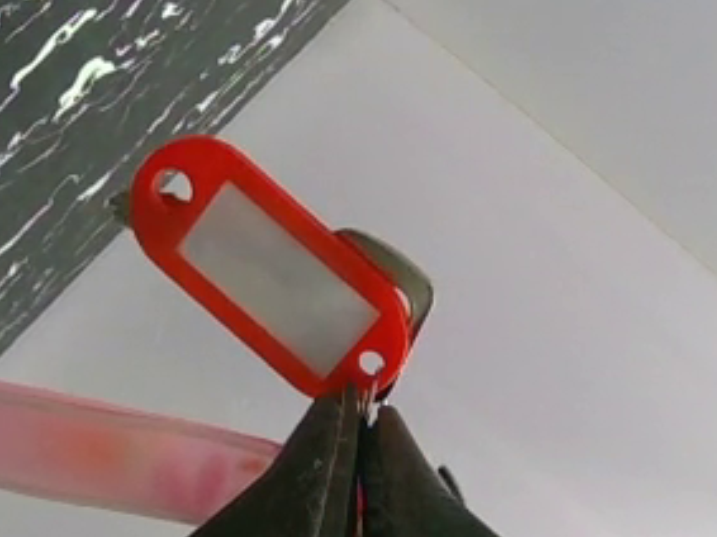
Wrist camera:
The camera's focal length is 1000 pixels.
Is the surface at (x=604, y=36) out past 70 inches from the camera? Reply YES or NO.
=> NO
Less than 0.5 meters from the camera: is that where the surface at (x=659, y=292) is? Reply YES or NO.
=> NO
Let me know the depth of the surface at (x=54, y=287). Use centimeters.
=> 68.0 centimeters
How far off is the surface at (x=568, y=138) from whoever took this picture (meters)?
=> 0.852 meters
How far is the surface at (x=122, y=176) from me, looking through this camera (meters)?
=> 0.638 meters
